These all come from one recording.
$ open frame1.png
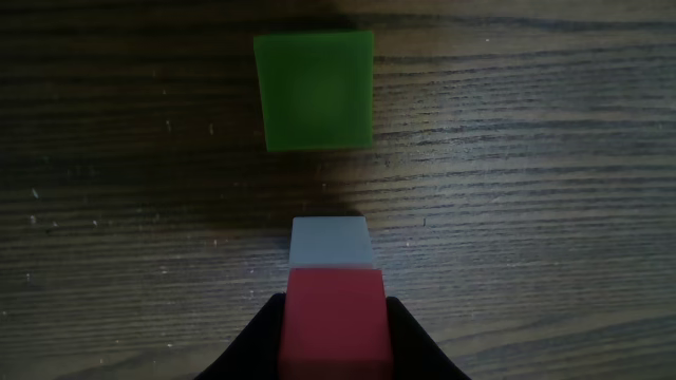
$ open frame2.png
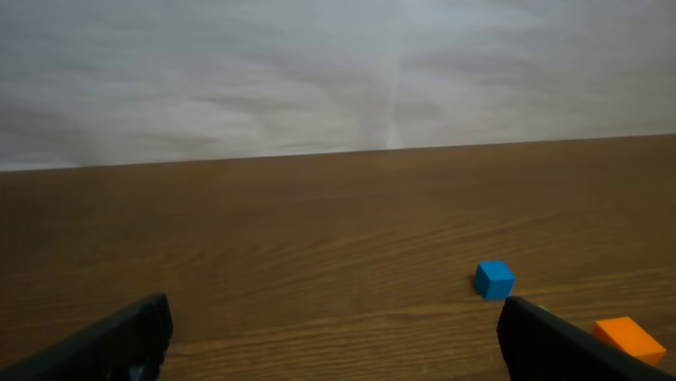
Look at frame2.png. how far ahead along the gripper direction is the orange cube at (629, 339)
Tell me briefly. Close to 0.095 metres.
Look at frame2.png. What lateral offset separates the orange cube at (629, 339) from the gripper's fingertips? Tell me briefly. Should be 0.187 metres to the right.
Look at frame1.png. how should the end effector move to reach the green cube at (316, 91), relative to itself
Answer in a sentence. The fingertips need to go 0.004 metres to the left, 0.061 metres up and 0.008 metres forward.
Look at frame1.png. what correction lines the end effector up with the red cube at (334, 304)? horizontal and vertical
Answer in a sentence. Move the gripper 0.001 metres to the right and 0.012 metres up.
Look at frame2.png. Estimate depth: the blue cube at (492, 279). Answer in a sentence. I'd estimate 0.338 metres.
